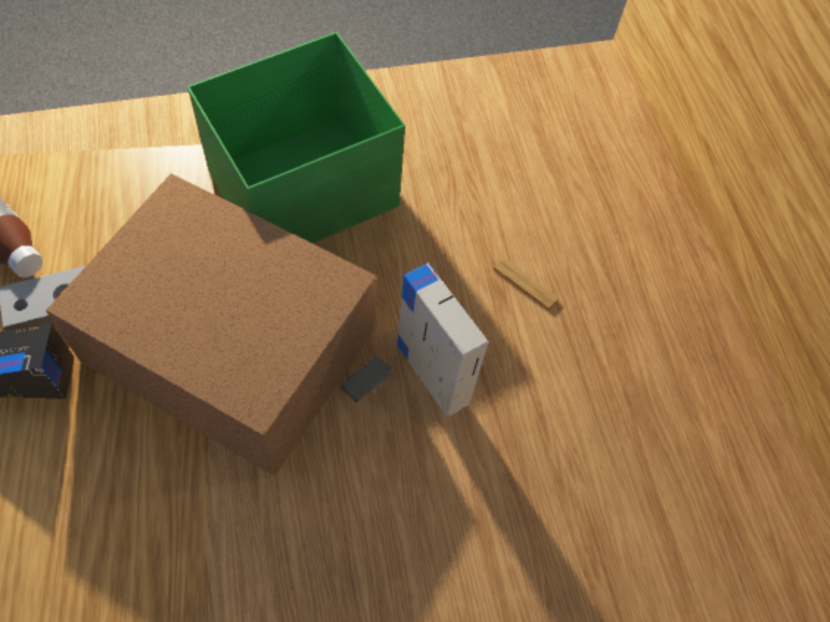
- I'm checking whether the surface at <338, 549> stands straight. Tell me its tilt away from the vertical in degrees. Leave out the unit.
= 90
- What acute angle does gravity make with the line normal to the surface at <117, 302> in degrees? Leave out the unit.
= 0
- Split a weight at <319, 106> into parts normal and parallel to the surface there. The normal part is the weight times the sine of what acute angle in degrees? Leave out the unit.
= 0
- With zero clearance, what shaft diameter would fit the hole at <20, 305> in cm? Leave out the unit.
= 1.4
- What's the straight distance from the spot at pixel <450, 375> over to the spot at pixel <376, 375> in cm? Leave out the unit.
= 9.6
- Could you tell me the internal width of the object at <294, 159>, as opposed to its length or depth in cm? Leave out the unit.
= 14.2
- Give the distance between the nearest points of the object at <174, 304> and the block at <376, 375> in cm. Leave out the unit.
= 0.5
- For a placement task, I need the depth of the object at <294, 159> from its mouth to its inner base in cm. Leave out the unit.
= 12.0
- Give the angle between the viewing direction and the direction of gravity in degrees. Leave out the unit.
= 32
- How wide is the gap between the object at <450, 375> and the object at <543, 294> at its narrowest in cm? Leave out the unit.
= 11.4
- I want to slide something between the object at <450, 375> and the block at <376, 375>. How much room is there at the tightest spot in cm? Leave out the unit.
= 2.1
